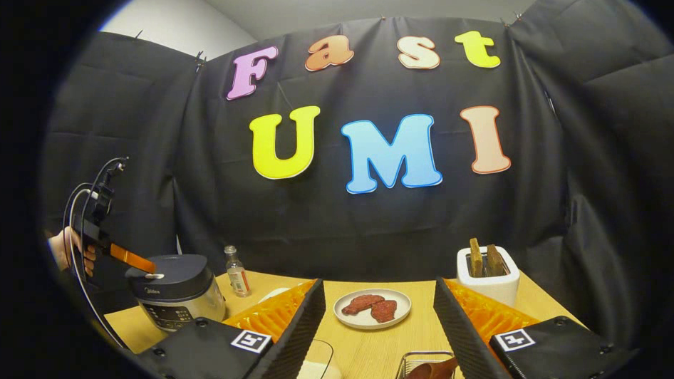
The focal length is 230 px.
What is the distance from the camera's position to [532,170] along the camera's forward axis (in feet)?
2.11

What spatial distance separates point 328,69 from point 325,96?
0.16 m

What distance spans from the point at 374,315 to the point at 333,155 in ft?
2.08

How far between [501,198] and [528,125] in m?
0.38

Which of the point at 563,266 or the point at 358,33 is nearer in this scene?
the point at 563,266

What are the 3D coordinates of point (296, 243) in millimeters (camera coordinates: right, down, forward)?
(-169, 247, 891)

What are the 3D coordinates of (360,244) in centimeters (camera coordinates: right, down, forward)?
(8.2, 23.5, 82.9)

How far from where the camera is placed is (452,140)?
75.6cm

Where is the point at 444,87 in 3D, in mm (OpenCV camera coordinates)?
(426, -487, 775)

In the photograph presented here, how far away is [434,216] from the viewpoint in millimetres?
761

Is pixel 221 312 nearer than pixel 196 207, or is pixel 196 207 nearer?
pixel 221 312

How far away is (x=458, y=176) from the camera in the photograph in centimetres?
74.4

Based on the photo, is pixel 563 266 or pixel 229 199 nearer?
pixel 563 266

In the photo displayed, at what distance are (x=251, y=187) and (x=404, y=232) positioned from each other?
0.65 m

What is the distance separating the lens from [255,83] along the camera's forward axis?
950 mm

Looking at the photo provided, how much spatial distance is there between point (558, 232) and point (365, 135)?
2.947 ft

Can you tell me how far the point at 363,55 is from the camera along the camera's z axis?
0.86 metres

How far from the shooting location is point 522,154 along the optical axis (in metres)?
0.68

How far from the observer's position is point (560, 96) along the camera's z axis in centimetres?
49.3

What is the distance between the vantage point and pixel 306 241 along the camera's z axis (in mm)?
881

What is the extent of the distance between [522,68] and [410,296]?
120.2cm
